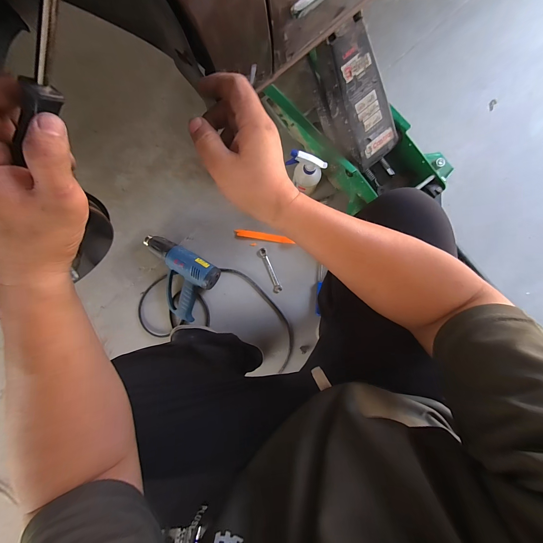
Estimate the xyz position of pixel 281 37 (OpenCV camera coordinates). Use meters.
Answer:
(0.012, -0.277, 0.304)

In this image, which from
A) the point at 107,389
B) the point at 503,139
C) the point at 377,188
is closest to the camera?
the point at 107,389

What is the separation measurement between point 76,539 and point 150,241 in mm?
654

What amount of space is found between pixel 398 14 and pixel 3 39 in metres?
1.018

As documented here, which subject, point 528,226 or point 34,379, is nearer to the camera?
point 34,379

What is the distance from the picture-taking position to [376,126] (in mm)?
617

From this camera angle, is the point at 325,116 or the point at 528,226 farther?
the point at 528,226

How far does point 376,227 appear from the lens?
29.0 centimetres

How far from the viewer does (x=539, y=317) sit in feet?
2.600

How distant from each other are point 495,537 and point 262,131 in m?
0.327

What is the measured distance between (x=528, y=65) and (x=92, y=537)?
138.3 centimetres

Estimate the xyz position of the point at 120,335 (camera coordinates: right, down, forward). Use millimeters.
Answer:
(-478, 204, 818)

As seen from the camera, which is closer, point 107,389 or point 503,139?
point 107,389

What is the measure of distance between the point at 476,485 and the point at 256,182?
0.284 metres

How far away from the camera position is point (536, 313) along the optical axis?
2.595 feet

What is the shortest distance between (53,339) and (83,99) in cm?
85.3

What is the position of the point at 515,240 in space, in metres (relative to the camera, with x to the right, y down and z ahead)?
(0.755, -0.097, 0.797)

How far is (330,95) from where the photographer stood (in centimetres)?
58.3

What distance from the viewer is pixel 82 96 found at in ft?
2.456

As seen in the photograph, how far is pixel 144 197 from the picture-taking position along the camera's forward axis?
0.805 meters

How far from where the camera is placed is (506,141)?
788mm

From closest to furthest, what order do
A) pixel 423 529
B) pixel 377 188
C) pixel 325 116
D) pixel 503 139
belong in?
pixel 423 529
pixel 325 116
pixel 377 188
pixel 503 139

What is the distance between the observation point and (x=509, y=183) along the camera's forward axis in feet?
2.616
